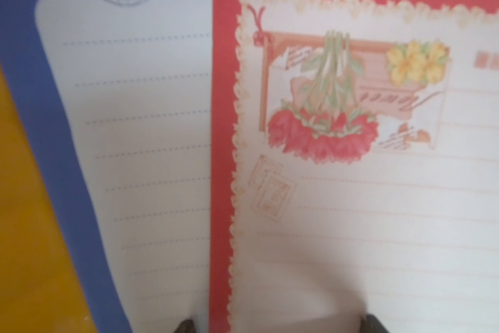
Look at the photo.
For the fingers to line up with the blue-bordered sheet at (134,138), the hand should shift 4.1 cm to the left.
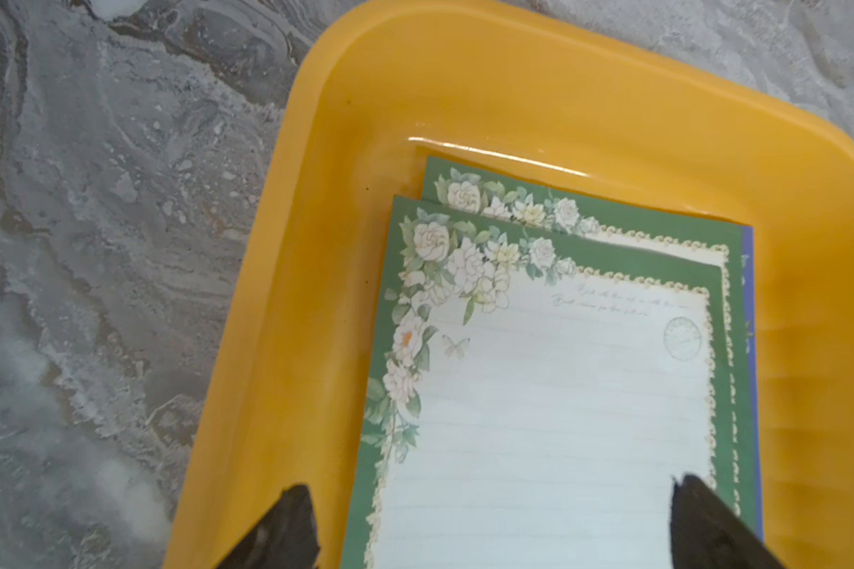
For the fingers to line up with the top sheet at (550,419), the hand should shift 2.3 cm to the right.
